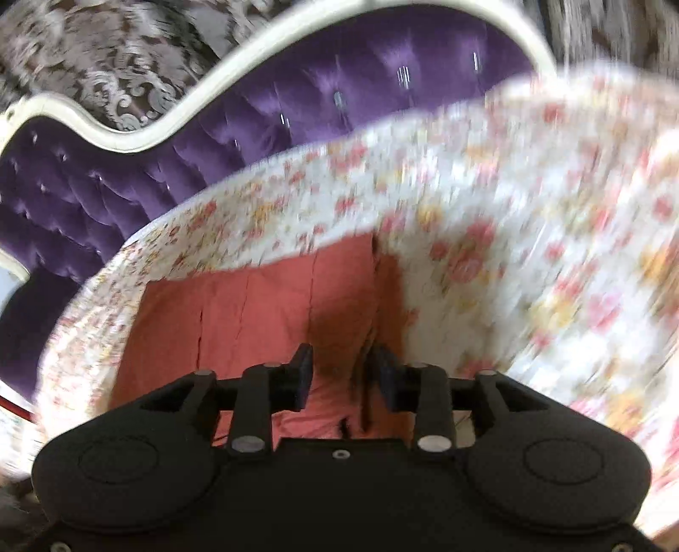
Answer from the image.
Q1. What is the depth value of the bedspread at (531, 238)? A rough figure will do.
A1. The bedspread at (531, 238) appears at a camera distance of 0.19 m.

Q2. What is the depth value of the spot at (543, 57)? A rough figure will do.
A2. The spot at (543, 57) appears at a camera distance of 0.31 m.

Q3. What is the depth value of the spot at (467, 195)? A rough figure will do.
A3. The spot at (467, 195) appears at a camera distance of 0.24 m.

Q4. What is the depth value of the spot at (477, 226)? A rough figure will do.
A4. The spot at (477, 226) appears at a camera distance of 0.22 m.

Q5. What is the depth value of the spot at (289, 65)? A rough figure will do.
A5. The spot at (289, 65) appears at a camera distance of 0.37 m.

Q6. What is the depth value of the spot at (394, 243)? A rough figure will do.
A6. The spot at (394, 243) appears at a camera distance of 0.25 m.

